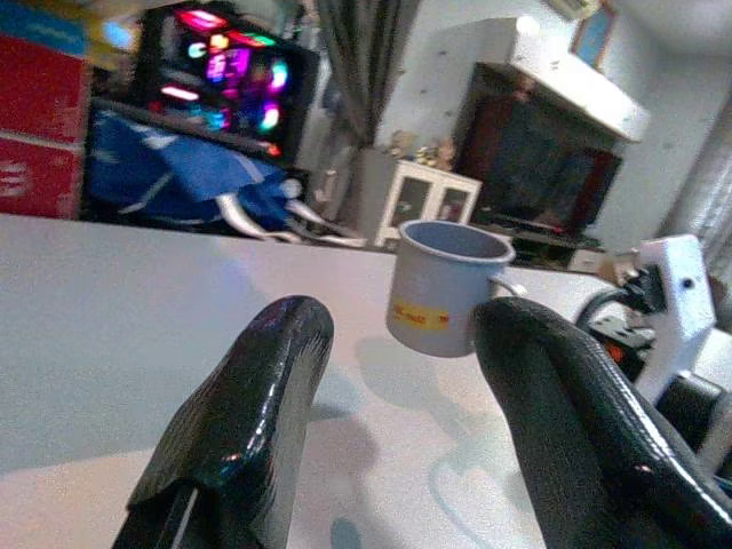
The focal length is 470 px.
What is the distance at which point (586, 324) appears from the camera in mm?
223

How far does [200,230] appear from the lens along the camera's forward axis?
80.9 cm

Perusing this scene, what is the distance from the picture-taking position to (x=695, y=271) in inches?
9.23

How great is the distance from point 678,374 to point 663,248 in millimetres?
64

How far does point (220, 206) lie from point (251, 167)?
0.317 ft

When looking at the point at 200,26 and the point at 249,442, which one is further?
the point at 200,26

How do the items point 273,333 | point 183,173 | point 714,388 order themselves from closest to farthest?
point 273,333, point 714,388, point 183,173

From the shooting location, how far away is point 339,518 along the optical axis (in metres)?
0.244

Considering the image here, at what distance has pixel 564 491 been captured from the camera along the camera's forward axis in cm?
6.7

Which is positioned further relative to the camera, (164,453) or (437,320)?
(437,320)

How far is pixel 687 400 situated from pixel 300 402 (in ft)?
0.746

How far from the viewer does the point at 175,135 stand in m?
0.791

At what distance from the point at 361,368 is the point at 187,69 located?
0.812 metres

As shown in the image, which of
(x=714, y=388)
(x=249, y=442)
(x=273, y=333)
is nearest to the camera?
(x=249, y=442)

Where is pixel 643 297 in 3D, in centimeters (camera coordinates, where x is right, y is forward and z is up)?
(13.2, 22.4, -1.1)

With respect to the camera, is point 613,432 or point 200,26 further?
point 200,26

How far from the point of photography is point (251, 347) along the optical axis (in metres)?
0.075

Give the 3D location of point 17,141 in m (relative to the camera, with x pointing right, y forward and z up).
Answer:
(-0.414, 0.543, 0.156)

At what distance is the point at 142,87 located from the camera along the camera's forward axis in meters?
0.898

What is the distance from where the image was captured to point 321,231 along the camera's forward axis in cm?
95.4

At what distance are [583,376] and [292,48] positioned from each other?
105.0 cm

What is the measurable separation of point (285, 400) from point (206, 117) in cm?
102.1

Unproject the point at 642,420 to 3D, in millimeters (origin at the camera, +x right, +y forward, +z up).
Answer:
(36, 62, -19)
